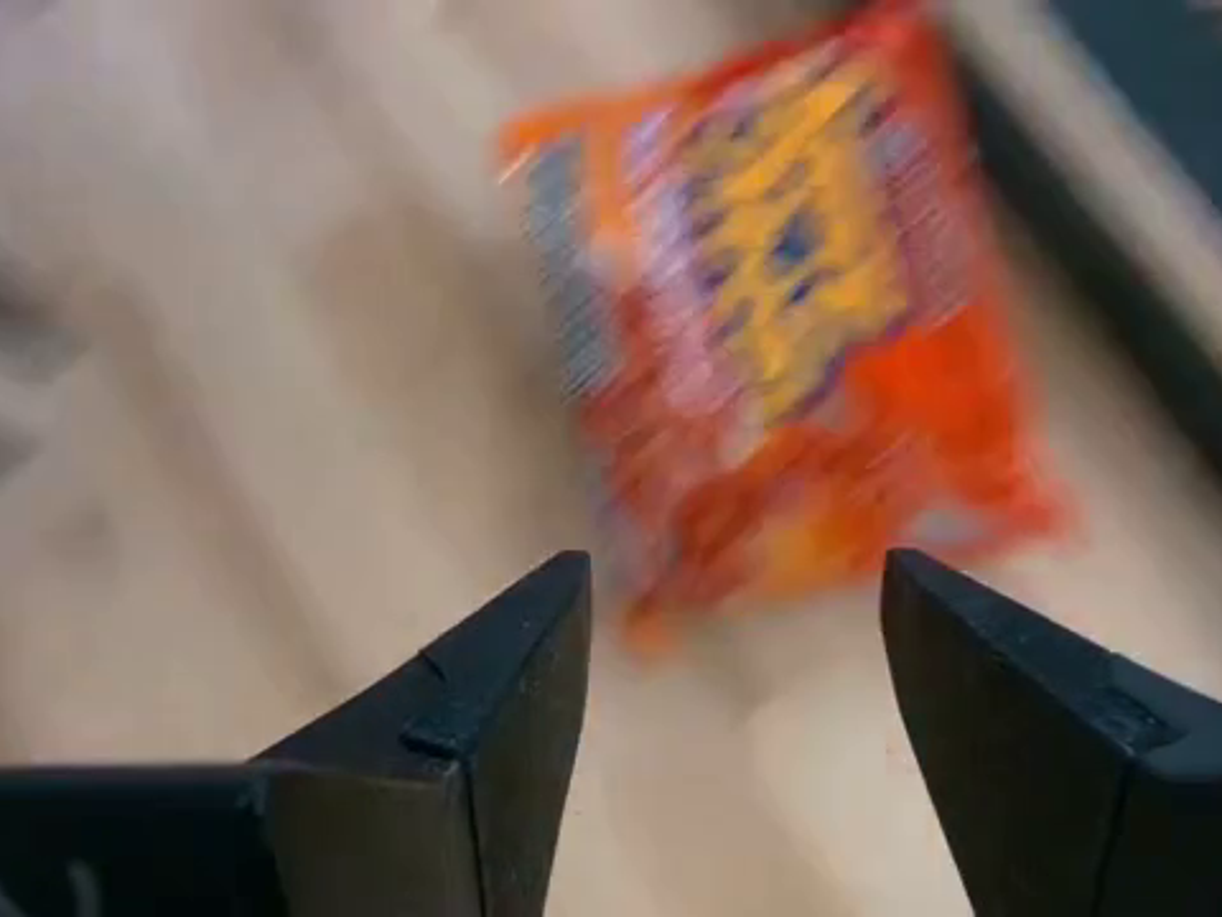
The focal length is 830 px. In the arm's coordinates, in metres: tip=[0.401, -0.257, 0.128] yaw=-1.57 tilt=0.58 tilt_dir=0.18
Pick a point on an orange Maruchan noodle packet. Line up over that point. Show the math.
Orange Maruchan noodle packet: at (759, 220)
Going straight down, the gripper lands at: (767, 619)
Offset right in the picture ≈ 0.001 m
Offset up in the picture ≈ 0.096 m
Picture right, in the arm's axes = (cos(yaw), sin(yaw)) = (cos(-1.57), sin(-1.57)) = (0.001, -1.000)
Picture up, in the arm's axes = (-sin(yaw), cos(yaw)) = (1.000, 0.001)
Move = offset right × picture right + offset up × picture up = 0.001 × (0.001, -1.000) + 0.096 × (1.000, 0.001) = (0.096, -0.001) m
New position = tip + move = (0.401, -0.257) + (0.096, -0.001) = (0.497, -0.258) m
Distance to move = √(0.096² + (-0.001)²) = 0.096 m
Lined up to begin with (within 0.02 m)? 0.096 ≥ 0.02, so no
